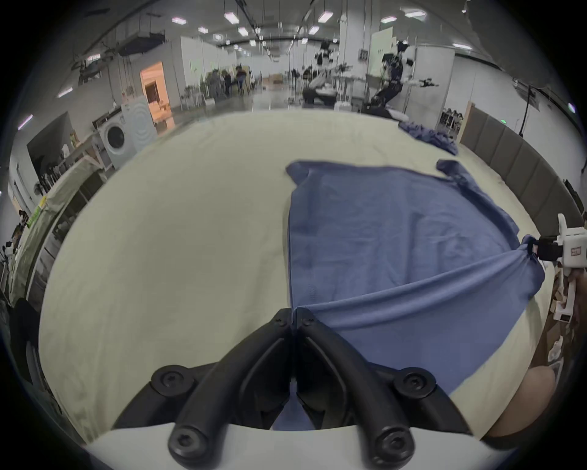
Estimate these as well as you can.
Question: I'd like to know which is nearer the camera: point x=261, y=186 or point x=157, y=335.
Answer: Point x=157, y=335

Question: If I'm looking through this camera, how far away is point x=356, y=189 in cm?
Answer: 26.6 cm

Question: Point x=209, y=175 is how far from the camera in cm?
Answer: 30.1 cm

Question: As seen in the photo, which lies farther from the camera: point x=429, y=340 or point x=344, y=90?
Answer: Point x=344, y=90

